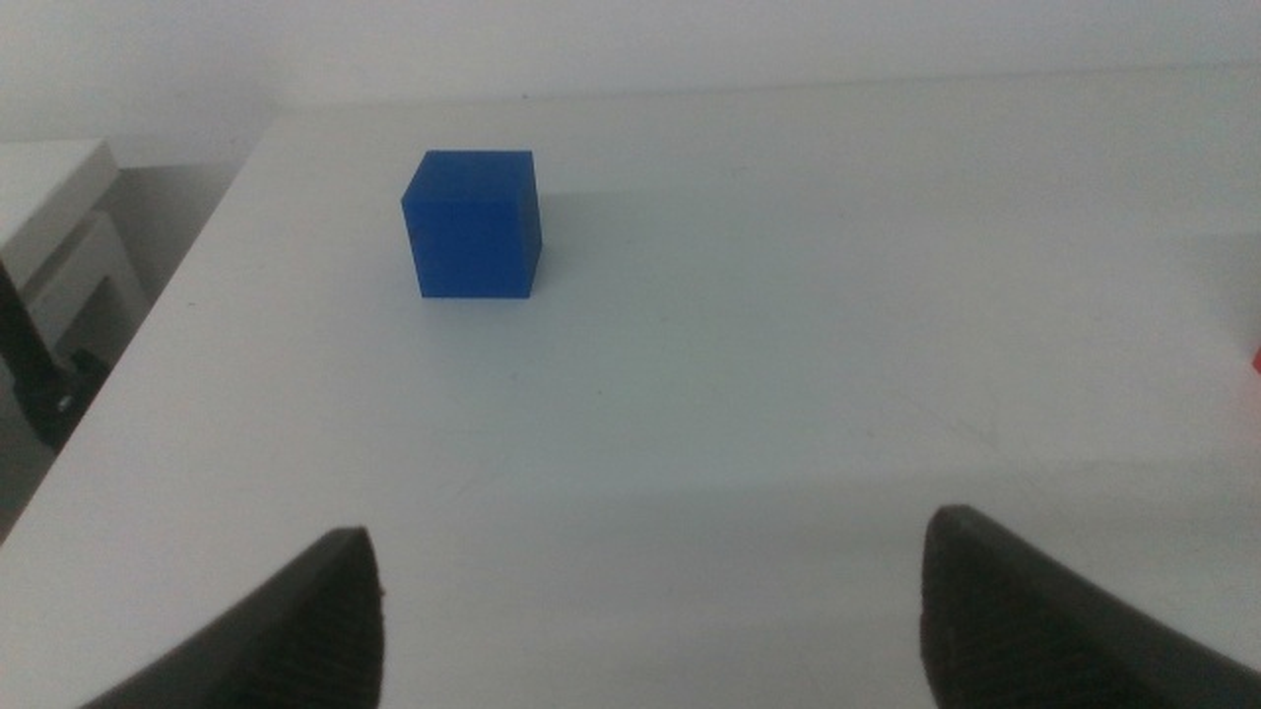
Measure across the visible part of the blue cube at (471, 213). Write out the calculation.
Actual size ≈ 6.6 cm
Opposite edges: (471, 150), (471, 298)
Apparent size = 298 - 150 = 148 px
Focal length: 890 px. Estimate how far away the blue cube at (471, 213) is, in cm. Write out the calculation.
Depth = focal length * actual size / apparent size = 890 * 6.6 / 148 = 39.7 cm
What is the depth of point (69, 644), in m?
0.260
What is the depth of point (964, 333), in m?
0.368
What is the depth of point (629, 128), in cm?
55.3
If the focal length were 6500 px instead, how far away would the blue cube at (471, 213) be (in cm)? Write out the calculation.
Depth = focal length * actual size / apparent size = 6500 * 6.6 / 148 = 289.9 cm
